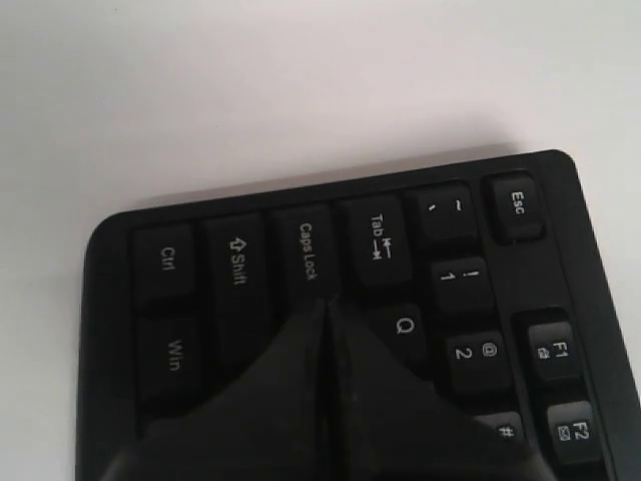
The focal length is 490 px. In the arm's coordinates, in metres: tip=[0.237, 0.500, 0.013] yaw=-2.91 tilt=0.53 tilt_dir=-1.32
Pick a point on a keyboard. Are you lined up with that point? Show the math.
Keyboard: pixel (468, 261)
Going straight down, the gripper lands at: (323, 351)
Gap right in the picture ≈ 0.038 m
Gap up in the picture ≈ 0.025 m
Picture right, in the arm's axes = (cos(yaw), sin(yaw)) = (cos(-2.91), sin(-2.91)) = (-0.973, -0.230)
Picture up, in the arm's axes = (-sin(yaw), cos(yaw)) = (0.230, -0.973)
Move = gap right * picture right + gap up * picture up = 0.038 * (-0.973, -0.230) + 0.025 * (0.230, -0.973) = (-0.031, -0.033) m
Target = tip + move = (0.237, 0.500) + (-0.031, -0.033) = (0.206, 0.467) m
Length of the move = sqrt((-0.031)^2 + (-0.033)^2) = 0.045 m
Lined up (within 0.02 m)? 0.045 >= 0.02, so no
